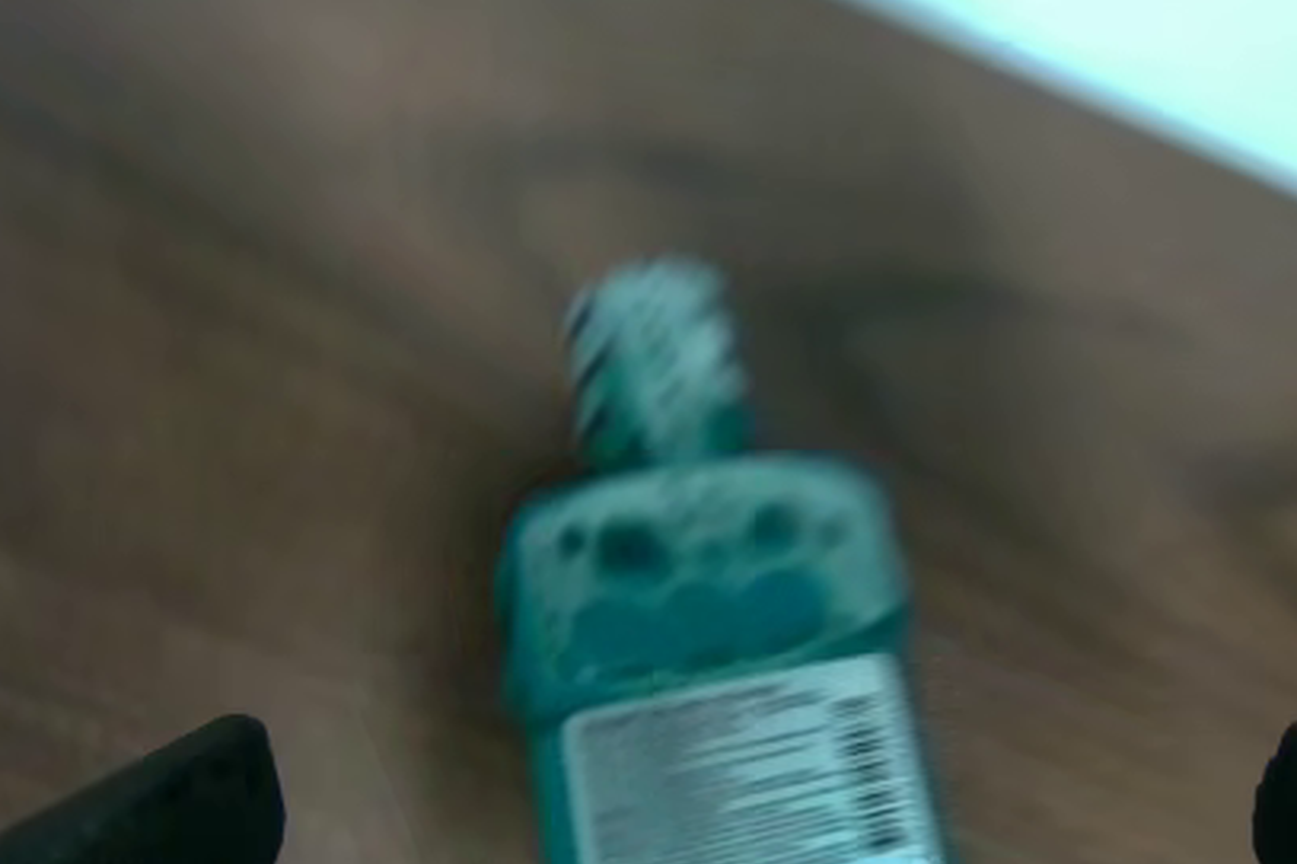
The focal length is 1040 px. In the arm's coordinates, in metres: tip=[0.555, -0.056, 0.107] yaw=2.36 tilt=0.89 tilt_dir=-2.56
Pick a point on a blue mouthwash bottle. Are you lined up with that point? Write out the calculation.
Blue mouthwash bottle: pixel (702, 572)
Spot straight below the gripper: (635, 808)
Gap right in the image ≈ 0.009 m
Gap up in the image ≈ 0.038 m
Image right, in the arm's axes = (cos(yaw), sin(yaw)) = (cos(2.36), sin(2.36)) = (-0.710, 0.704)
Image up, in the arm's axes = (-sin(yaw), cos(yaw)) = (-0.704, -0.710)
Move = gap right × image right + gap up × image up = 0.009 × (-0.710, 0.704) + 0.038 × (-0.704, -0.710) = (-0.033, -0.021) m
Target = tip + move = (0.555, -0.056) + (-0.033, -0.021) = (0.522, -0.077) m
Length of the move = √((-0.033)² + (-0.021)²) = 0.039 m
Lined up (within 0.02 m)? 0.039 ≥ 0.02, so no
